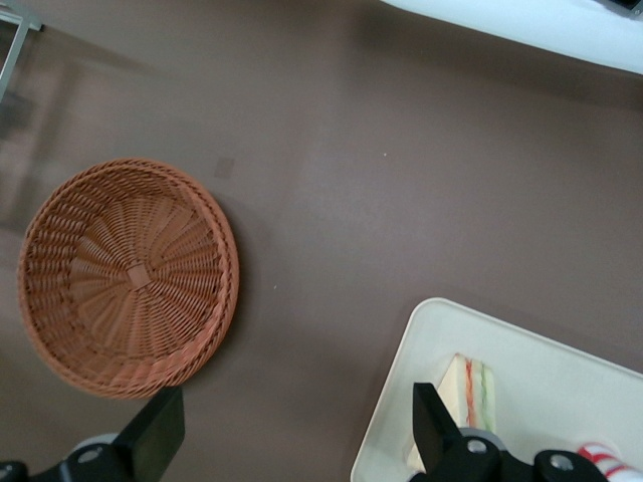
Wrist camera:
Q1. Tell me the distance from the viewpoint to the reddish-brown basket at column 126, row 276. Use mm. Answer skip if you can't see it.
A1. Approx. 516 millimetres

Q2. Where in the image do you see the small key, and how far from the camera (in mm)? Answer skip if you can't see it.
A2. skip

